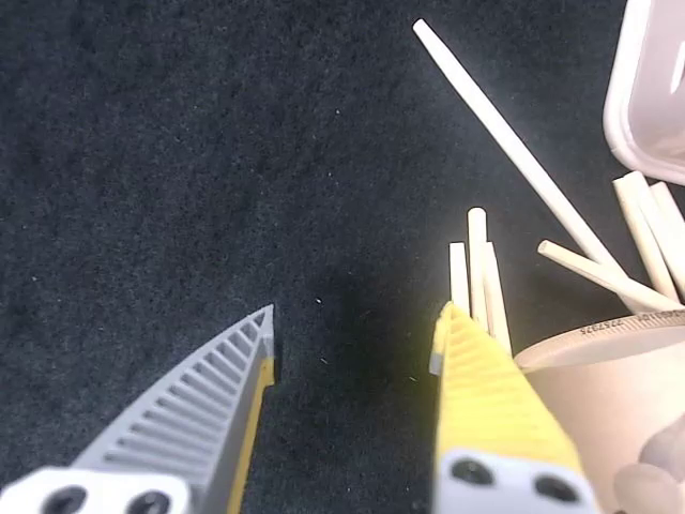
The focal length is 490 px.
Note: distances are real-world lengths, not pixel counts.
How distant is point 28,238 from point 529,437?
15.6 cm

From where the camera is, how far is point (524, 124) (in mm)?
166

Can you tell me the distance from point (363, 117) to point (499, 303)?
77mm

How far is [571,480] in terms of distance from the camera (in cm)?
7.7

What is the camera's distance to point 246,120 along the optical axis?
162 mm

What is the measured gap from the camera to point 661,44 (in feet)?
0.548

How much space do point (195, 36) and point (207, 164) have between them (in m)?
0.043

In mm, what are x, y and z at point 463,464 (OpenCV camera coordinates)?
(22, 35, 81)

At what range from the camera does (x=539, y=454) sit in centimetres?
8.3

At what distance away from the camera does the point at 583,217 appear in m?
0.165

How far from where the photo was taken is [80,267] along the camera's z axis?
158 mm

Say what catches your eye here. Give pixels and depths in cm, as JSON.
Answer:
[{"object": "basket", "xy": [654, 95], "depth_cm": 16.6}]

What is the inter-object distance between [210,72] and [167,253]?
0.062 m

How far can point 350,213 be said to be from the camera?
0.162 meters

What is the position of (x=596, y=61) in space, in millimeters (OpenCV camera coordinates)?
(91, -65, 167)
